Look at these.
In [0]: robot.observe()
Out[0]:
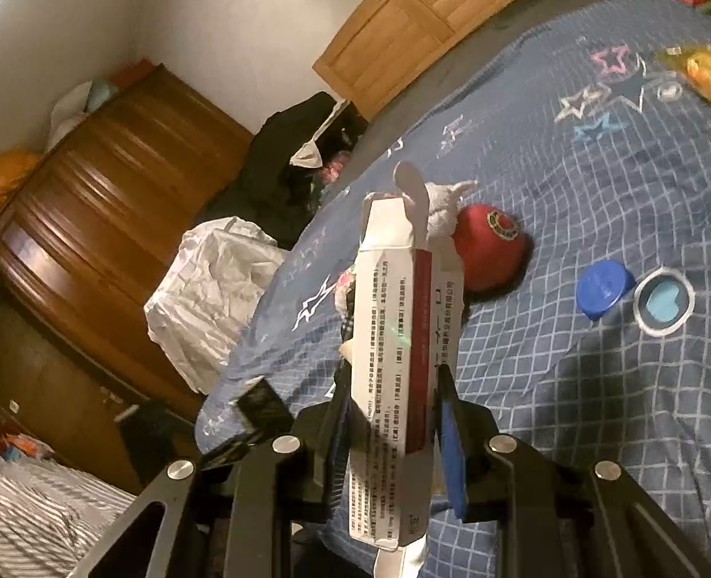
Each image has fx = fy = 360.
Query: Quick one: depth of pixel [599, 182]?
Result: 0.226 metres
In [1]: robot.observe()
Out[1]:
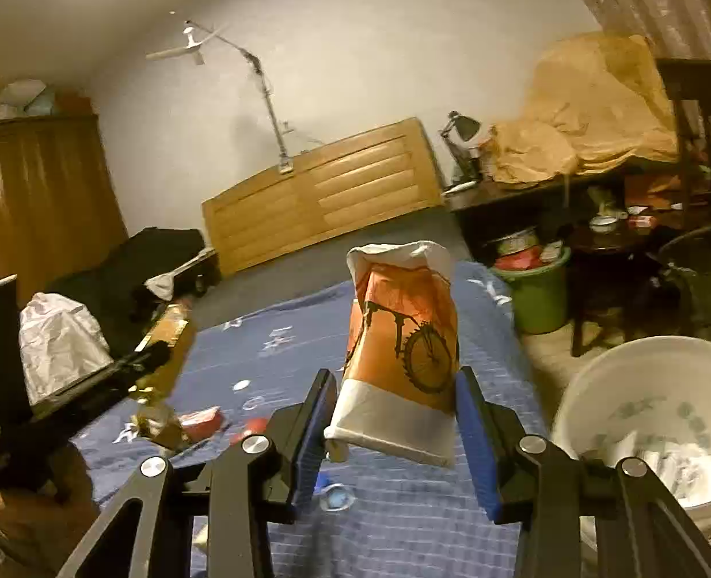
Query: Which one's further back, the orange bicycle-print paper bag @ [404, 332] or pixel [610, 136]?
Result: pixel [610, 136]
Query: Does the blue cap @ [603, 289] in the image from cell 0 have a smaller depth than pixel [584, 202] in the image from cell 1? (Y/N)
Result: Y
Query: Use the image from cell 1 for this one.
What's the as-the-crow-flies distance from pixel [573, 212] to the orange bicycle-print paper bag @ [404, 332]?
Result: 1.409 metres
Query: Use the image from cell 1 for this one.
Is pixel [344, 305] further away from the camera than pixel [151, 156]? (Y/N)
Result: N
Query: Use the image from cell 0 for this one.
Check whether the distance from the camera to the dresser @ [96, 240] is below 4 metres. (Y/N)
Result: Y
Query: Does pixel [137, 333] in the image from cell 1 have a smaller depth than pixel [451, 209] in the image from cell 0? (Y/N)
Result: N
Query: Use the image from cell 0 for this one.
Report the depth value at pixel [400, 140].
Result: 1.046 metres
